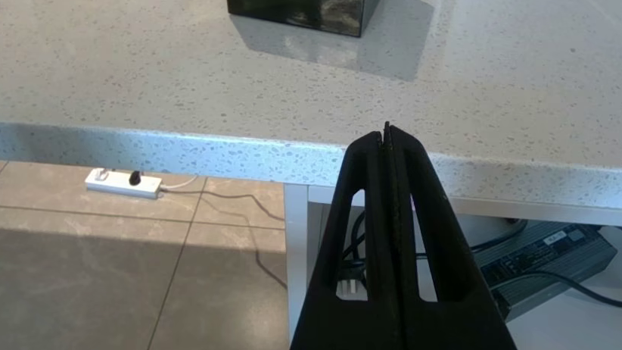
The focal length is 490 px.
What's the straight distance from the surface at (91, 127) over to the surface at (264, 139)? Round it. Don't use digits.
Answer: Twelve centimetres.
How far does the surface at (500, 160) lie from the point of view of this shot? Round it. Don't use digits.
Answer: Thirty-three centimetres.
In this picture, how far from the camera is the surface at (91, 127)? Round it. Don't use digits.
Answer: Thirty-five centimetres.
What's the distance from my viewpoint to the surface at (536, 160)? Round it. Don't use digits.
Answer: Thirty-three centimetres.
Depth to the surface at (264, 139), please. Round it. Don't use digits.
Answer: Thirty-four centimetres.
